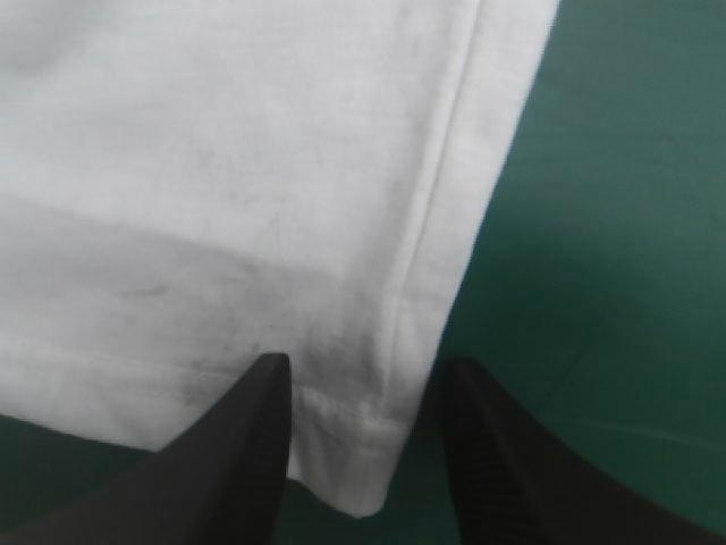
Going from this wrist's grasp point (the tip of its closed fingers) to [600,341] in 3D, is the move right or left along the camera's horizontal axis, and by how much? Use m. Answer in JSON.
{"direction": "right", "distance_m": 0.048}

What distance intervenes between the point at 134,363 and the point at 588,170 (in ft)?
0.333

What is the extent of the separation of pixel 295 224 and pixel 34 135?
0.052 metres

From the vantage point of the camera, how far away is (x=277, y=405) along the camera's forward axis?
10.3 centimetres

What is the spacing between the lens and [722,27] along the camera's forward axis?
9.5 cm

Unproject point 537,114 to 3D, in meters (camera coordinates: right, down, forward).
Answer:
(0.032, -0.024, 0.102)

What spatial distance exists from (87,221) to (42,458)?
6.7cm

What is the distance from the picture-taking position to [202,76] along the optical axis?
0.103 metres

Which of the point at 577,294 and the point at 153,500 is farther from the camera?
the point at 577,294

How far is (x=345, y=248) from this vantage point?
4.39 inches

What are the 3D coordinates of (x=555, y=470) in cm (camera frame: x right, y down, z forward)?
(2.6, 3.0, 7.7)

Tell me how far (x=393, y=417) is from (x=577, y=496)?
0.054 m

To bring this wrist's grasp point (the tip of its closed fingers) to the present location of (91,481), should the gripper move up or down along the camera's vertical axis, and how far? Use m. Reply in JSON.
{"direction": "down", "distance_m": 0.026}

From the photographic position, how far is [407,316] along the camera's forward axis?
113 mm

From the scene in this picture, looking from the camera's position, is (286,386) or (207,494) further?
(286,386)

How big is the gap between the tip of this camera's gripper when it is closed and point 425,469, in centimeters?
2.5

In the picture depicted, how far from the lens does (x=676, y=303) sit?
113 millimetres

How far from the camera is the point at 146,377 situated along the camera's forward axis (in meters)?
0.125

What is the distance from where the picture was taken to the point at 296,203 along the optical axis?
4.31 inches

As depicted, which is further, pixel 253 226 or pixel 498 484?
pixel 253 226

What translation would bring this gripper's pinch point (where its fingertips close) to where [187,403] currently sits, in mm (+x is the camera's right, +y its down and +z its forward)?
(-40, 3, 3)

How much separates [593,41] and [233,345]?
0.297 ft

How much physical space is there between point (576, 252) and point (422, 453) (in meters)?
0.058

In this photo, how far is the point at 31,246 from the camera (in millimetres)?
115

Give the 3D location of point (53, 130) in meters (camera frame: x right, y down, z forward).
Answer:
(-0.058, -0.022, 0.107)
